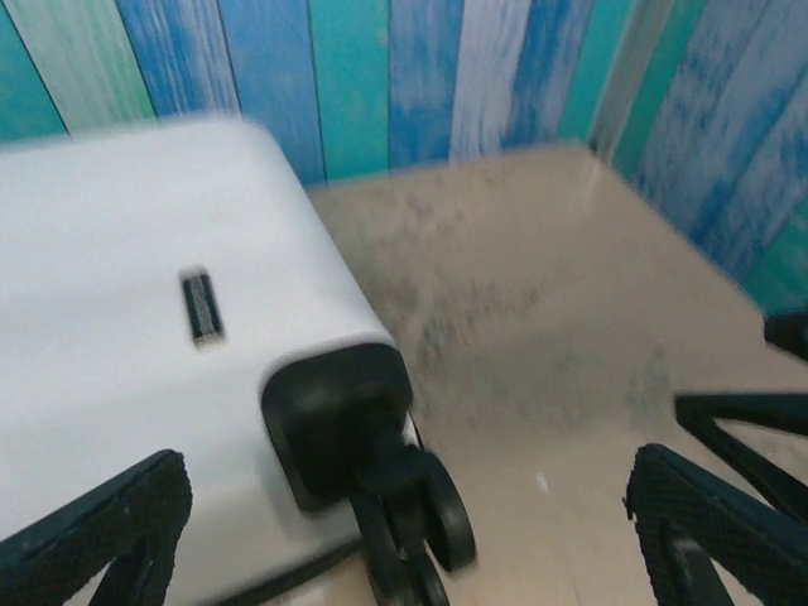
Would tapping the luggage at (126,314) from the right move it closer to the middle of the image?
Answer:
No
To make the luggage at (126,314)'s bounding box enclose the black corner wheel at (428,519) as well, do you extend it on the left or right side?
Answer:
Right
